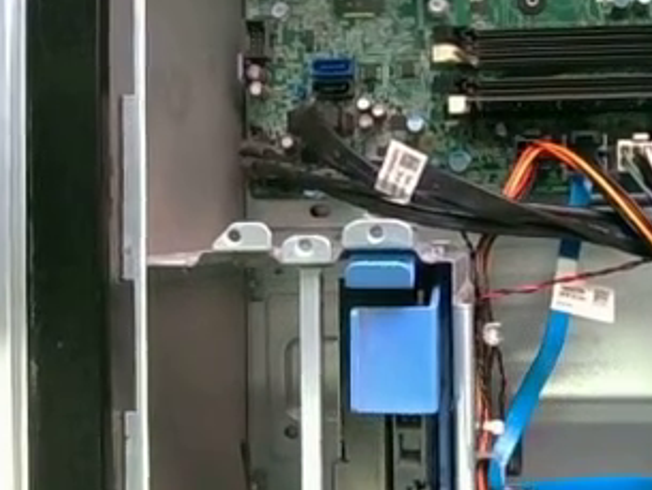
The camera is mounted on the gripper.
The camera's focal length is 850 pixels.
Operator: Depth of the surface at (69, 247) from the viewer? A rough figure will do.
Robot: Looks like 21cm.
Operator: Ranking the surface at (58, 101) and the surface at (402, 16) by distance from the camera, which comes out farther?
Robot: The surface at (402, 16), by depth.
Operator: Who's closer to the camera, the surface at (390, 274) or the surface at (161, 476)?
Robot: Going with the surface at (390, 274).
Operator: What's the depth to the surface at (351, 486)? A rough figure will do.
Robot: 22cm from the camera.
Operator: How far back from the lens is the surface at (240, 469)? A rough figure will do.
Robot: Depth: 35cm.
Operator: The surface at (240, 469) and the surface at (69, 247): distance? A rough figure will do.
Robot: Around 18cm, point to point.
